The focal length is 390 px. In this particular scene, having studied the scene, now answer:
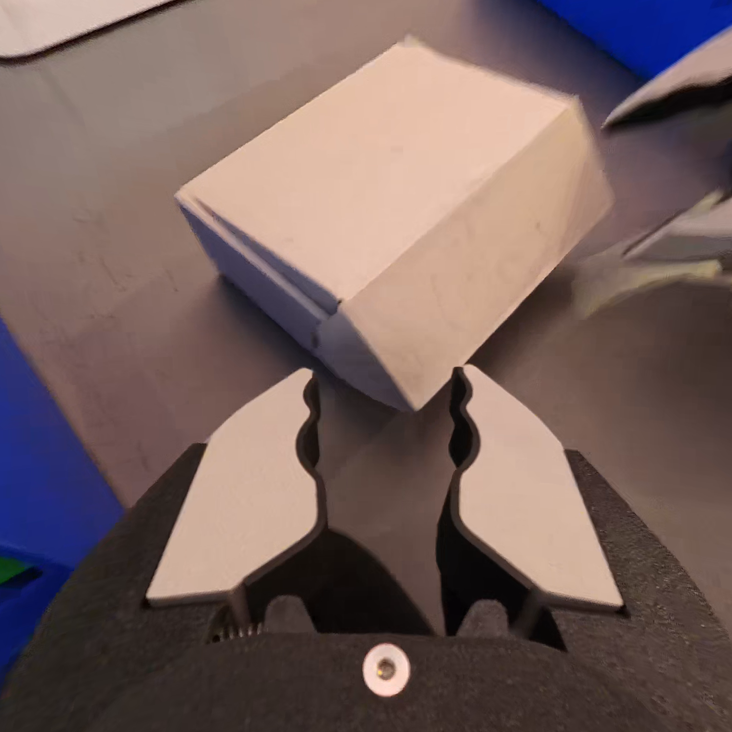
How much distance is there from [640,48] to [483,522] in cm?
38.2

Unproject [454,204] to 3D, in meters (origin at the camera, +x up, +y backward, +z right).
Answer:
(0.062, -0.155, 0.036)

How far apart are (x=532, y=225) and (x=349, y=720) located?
181mm

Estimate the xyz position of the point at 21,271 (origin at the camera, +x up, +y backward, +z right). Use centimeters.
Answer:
(5.0, -23.3, -18.7)

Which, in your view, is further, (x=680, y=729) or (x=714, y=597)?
(x=714, y=597)

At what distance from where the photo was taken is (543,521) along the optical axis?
0.069 metres

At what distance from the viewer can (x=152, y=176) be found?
0.261 metres

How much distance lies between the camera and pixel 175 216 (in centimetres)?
24.7

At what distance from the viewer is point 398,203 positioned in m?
0.159

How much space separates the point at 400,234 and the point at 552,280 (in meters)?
0.122

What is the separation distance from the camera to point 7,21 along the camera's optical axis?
31.4cm

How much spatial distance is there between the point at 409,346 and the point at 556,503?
0.085 meters

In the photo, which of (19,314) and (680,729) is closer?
(680,729)

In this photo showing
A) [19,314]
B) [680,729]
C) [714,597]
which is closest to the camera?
[680,729]

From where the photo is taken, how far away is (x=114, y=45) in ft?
1.020

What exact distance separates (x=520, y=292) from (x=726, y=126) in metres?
0.148

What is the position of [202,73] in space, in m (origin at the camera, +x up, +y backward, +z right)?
(0.201, -0.299, -0.111)

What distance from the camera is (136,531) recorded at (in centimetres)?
7.2

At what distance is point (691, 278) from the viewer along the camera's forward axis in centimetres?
22.3

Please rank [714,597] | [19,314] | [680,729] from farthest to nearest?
[19,314] → [714,597] → [680,729]

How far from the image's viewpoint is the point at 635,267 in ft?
0.744

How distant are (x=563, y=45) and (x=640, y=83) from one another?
6.6 centimetres
